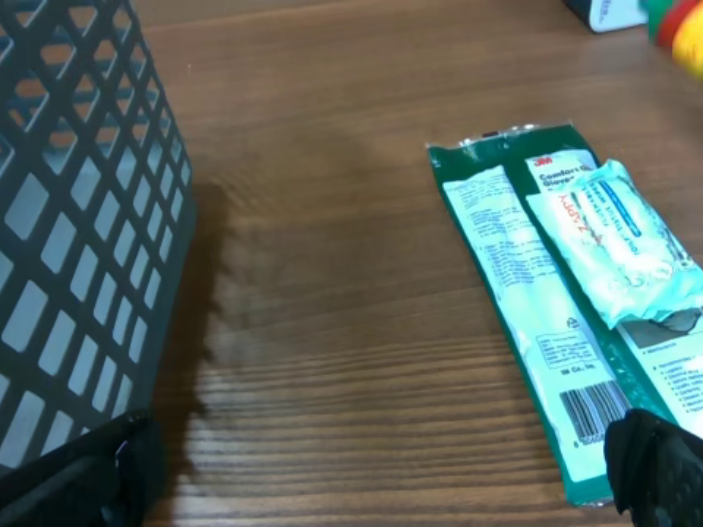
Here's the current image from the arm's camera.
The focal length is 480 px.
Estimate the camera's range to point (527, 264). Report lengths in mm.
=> 326 mm, roughly.
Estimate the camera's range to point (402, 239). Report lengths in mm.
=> Its depth is about 372 mm.
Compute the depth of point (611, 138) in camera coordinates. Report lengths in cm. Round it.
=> 41 cm.
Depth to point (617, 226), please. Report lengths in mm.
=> I'd estimate 300 mm.
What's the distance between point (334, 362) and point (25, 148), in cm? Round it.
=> 20 cm
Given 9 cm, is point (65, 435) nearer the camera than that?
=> no
